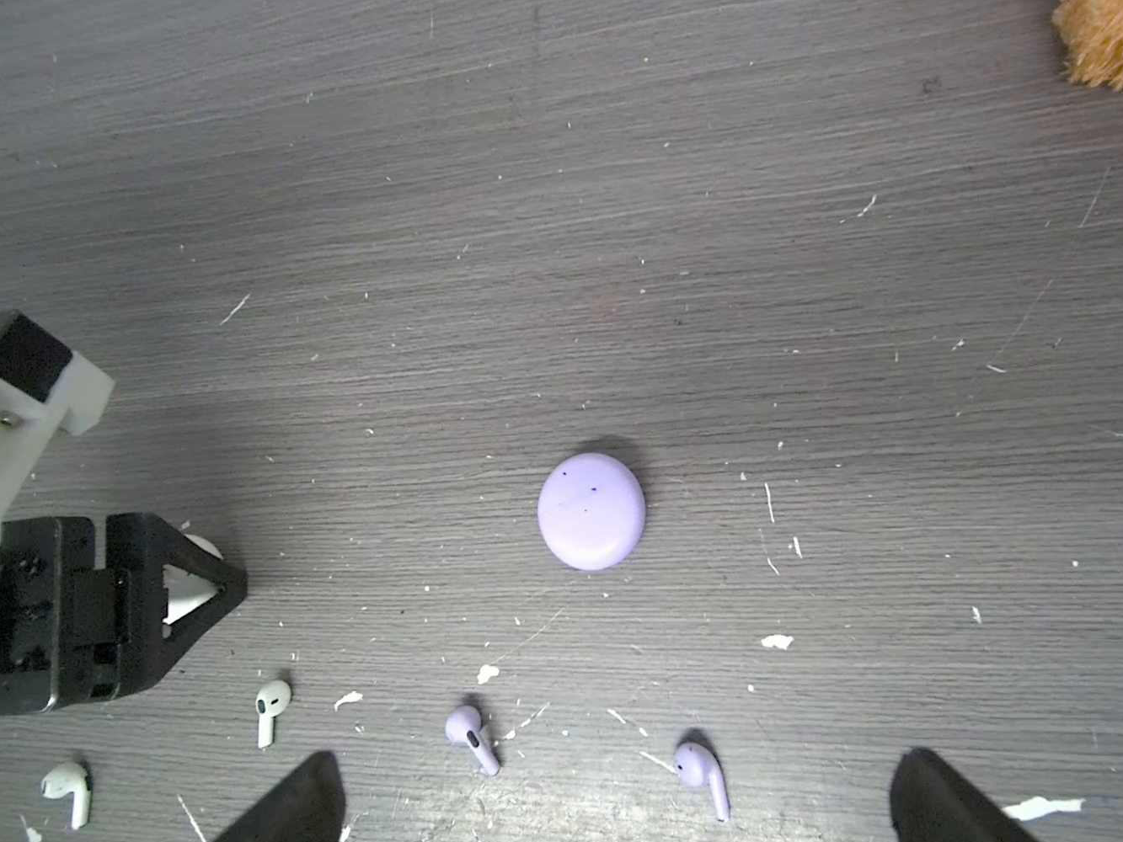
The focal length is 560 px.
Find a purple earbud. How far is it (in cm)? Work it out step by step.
Location: (696, 764)
Endpoints: (678, 748), (728, 800)
Apparent size = √((728 − 678)² + (800 − 748)²) = 72 px
Physical size ≈ 2.9 cm
Distance from the camera = focal length × physical size / apparent size = 560 × 2.9 / 72 = 22.6 cm
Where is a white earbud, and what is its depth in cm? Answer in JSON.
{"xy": [66, 778], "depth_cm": 29.9}
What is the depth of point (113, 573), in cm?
22.5
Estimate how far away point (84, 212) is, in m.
0.355
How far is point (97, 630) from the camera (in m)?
0.215
